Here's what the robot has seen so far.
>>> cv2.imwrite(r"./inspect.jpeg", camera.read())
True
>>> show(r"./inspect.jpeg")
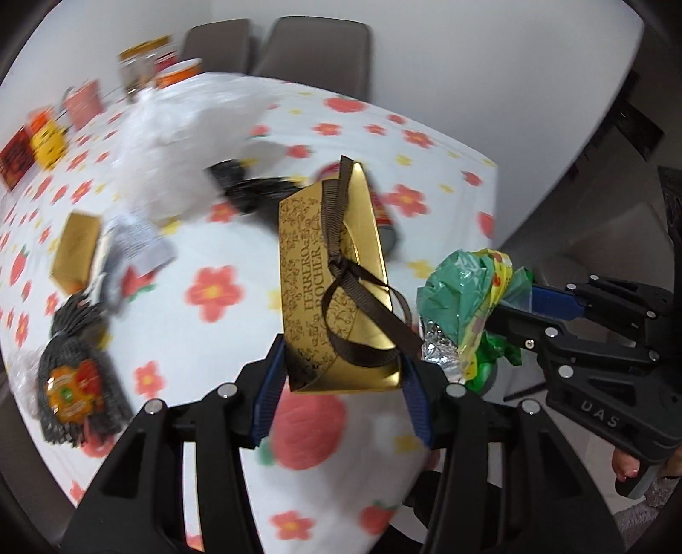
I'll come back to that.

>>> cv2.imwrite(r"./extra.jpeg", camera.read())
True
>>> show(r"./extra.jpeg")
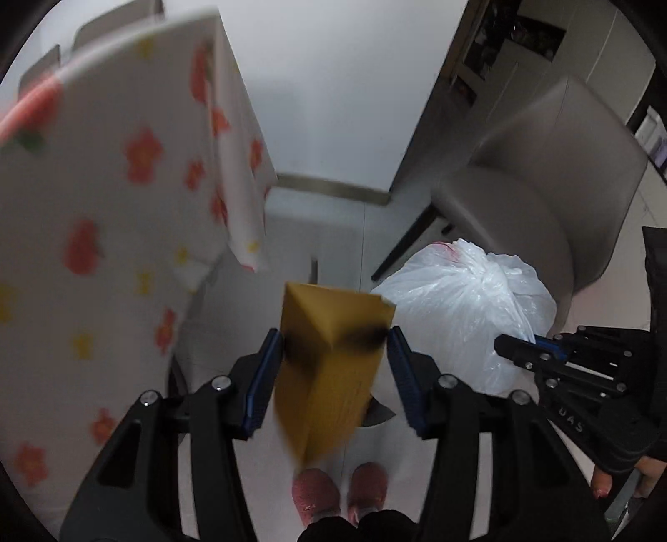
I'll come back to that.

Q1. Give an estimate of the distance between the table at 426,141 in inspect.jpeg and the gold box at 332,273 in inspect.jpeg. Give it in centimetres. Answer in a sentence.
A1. The distance of the table at 426,141 in inspect.jpeg from the gold box at 332,273 in inspect.jpeg is about 39.7 centimetres.

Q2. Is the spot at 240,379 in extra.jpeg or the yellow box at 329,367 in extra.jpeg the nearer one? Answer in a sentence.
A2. The spot at 240,379 in extra.jpeg and the yellow box at 329,367 in extra.jpeg differ in depth, and the closer of them is the spot at 240,379 in extra.jpeg.

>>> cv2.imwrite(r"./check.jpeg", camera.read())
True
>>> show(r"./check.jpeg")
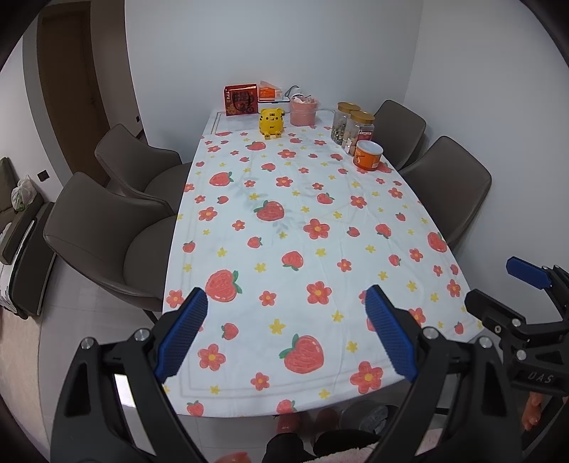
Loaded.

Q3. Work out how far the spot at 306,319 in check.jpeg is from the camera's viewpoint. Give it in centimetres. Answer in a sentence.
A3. In camera coordinates, the spot at 306,319 in check.jpeg has a depth of 41.1 centimetres.

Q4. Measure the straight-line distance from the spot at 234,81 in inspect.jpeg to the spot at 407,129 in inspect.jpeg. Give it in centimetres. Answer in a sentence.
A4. The direct distance between the spot at 234,81 in inspect.jpeg and the spot at 407,129 in inspect.jpeg works out to 30.6 centimetres.

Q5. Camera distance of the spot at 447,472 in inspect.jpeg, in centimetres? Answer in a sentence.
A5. Along the camera's viewing axis, the spot at 447,472 in inspect.jpeg is 4.6 centimetres out.

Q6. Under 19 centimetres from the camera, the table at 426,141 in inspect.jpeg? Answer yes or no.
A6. No.

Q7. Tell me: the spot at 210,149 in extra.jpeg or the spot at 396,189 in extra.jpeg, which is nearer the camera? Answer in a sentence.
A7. Between the spot at 210,149 in extra.jpeg and the spot at 396,189 in extra.jpeg, the one more in the foreground is the spot at 210,149 in extra.jpeg.

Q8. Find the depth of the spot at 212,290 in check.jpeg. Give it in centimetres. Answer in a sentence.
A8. The camera is separated from the spot at 212,290 in check.jpeg by 43.9 centimetres.

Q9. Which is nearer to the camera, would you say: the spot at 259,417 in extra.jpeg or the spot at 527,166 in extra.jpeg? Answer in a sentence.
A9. In the comparison between the spot at 259,417 in extra.jpeg and the spot at 527,166 in extra.jpeg, the closer to the camera is the spot at 259,417 in extra.jpeg.

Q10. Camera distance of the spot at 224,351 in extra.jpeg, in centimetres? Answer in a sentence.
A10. From the lens, the spot at 224,351 in extra.jpeg is about 66.9 centimetres away.

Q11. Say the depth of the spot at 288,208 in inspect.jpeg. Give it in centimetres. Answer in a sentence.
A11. Looking through the camera, the spot at 288,208 in inspect.jpeg is about 12.2 centimetres away.

